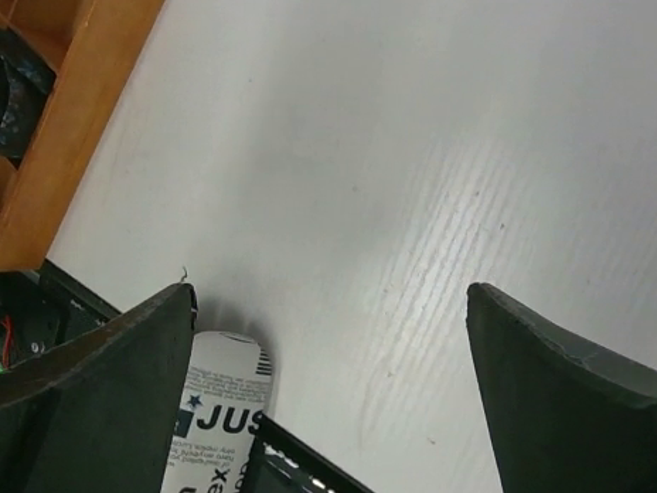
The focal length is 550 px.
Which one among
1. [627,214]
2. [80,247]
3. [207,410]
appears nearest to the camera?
[627,214]

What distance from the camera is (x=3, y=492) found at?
0.065 m

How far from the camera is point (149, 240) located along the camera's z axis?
0.401 meters

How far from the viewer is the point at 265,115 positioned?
13.59 inches

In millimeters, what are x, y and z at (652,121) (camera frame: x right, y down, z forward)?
(141, -54, 235)

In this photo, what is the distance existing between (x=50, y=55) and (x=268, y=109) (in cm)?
18.4

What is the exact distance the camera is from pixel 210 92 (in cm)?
37.0

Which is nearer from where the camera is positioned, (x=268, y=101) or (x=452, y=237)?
(x=452, y=237)

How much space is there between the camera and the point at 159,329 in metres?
0.119

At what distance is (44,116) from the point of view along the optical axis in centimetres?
38.8

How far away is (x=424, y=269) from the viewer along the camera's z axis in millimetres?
290

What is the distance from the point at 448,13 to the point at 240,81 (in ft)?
0.463

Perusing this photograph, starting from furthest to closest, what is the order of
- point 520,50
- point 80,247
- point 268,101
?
point 80,247 > point 268,101 > point 520,50

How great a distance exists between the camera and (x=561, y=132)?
0.835ft

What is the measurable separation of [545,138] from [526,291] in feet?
0.240

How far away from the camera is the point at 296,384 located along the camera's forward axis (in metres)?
0.333

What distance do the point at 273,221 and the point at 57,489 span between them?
27.0 centimetres

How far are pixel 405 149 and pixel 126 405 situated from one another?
225mm

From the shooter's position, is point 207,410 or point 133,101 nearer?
point 207,410

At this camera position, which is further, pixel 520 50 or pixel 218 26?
pixel 218 26

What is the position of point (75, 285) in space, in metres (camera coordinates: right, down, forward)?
(-0.203, 0.031, 0.447)

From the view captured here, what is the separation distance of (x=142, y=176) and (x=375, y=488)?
0.868 ft

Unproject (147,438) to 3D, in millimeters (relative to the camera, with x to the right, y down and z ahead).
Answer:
(-37, 39, 113)
